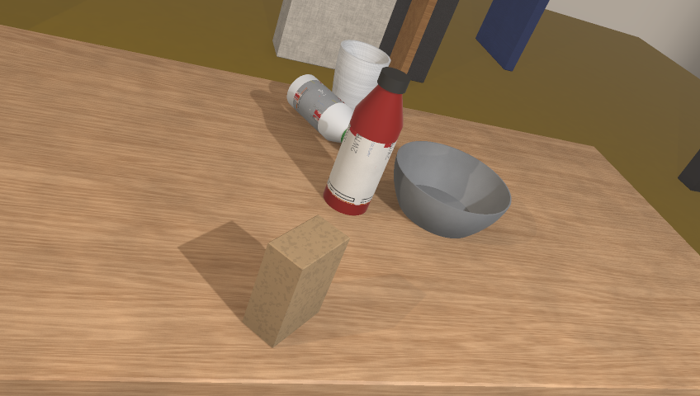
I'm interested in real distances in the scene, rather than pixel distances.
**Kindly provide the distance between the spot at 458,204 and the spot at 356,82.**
8.4 in.

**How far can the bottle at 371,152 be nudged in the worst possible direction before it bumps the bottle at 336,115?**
2.4 in.

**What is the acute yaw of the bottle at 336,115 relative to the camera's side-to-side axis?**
51°.

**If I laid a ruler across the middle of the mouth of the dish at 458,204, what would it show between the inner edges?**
5.4 in.

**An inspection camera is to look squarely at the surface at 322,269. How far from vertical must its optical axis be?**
90°.

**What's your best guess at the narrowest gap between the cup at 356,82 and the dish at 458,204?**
5.0 in.

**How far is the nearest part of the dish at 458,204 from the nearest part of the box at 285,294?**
7.0 in.

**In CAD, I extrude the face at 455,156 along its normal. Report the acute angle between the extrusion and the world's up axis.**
80°.

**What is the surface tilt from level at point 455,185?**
60°.

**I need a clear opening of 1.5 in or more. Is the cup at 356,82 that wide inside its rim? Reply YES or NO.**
YES.

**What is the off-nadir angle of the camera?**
57°.

